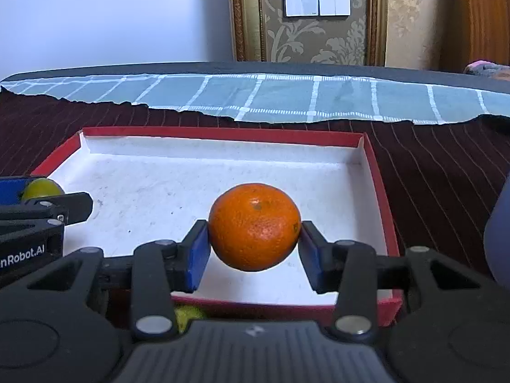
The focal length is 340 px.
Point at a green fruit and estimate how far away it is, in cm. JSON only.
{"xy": [40, 187], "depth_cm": 17.9}
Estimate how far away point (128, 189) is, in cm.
31.8
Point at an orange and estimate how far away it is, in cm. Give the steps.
Location: (253, 218)
Edges: (208, 227), (299, 227)
Size in the image = 299 − 208 = 91 px
True size ≈ 3.7 cm
Distance from the camera = focal length × true size / size in the image = 340 × 3.7 / 91 = 13.8 cm
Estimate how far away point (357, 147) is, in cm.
32.4
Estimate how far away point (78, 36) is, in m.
0.89
